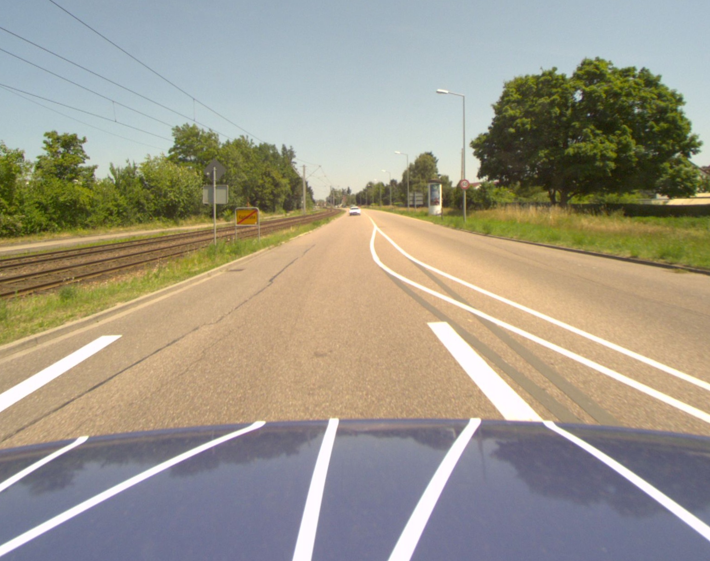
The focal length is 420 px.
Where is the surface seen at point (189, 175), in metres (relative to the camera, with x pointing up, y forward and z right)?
(10.89, 41.76, -17.39)

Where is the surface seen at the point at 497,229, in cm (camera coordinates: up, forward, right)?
(270, 2171, 723)

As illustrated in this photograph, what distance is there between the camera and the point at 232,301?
7781 mm

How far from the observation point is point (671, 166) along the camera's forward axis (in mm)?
34360

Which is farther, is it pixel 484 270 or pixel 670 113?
pixel 670 113

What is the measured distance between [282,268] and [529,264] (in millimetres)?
6897

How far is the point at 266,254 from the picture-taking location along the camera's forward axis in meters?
15.7

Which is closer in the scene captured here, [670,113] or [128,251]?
[128,251]

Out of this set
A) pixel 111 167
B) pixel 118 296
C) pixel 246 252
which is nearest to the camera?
pixel 118 296

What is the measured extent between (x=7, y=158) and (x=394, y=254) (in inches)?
867

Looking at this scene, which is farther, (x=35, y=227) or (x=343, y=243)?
(x=35, y=227)

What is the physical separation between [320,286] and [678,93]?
4057 cm

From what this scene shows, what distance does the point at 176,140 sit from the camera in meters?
48.2

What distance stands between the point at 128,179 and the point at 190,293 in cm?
2898

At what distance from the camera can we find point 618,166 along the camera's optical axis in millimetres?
40788

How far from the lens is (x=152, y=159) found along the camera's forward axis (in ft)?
127

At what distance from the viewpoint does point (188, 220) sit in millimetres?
42067

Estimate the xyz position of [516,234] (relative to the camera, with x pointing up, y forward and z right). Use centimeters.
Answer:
(210, 1887, 714)

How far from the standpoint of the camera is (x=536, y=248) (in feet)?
51.4

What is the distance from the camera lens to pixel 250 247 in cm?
1572

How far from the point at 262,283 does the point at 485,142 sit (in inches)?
1508

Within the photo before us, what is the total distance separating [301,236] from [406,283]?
1509 cm

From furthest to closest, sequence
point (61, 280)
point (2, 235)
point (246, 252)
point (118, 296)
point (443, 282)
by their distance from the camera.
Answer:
point (2, 235) > point (246, 252) > point (61, 280) > point (443, 282) > point (118, 296)
